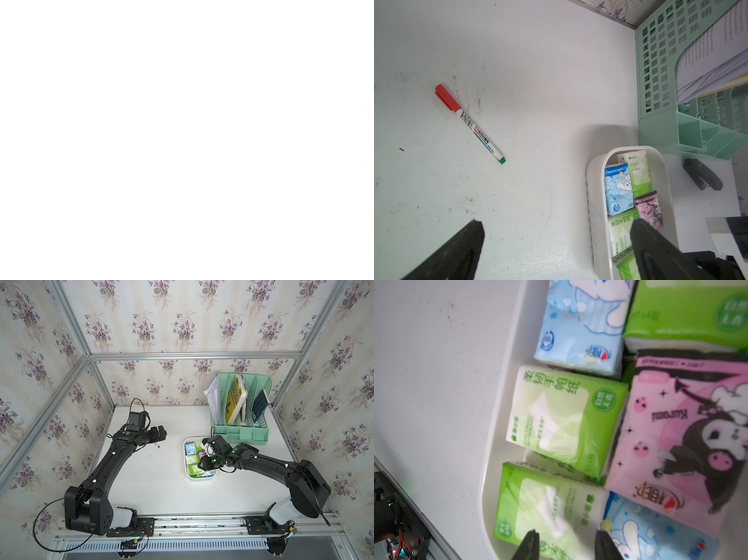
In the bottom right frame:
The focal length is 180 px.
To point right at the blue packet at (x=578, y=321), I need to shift 0.8 cm to the right and 9.5 cm up.
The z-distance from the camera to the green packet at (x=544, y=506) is 11.3 cm.
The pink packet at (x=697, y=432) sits 7.9 cm from the gripper's fingertips.
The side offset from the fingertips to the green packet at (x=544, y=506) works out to 1.1 cm to the left.
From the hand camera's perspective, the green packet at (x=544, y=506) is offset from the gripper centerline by 0.2 cm up.
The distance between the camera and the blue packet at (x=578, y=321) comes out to 9.9 cm.
